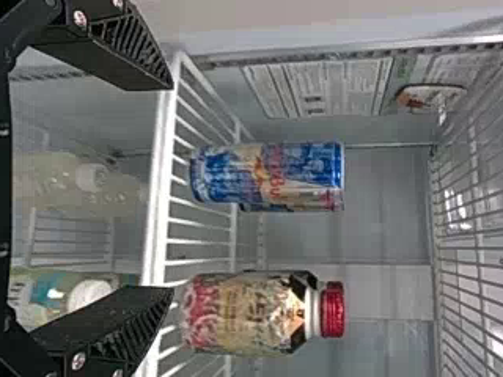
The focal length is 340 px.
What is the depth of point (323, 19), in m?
0.25
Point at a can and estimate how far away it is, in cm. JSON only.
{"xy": [283, 176], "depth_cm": 28.1}
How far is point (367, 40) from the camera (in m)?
0.28
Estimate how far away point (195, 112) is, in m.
0.30
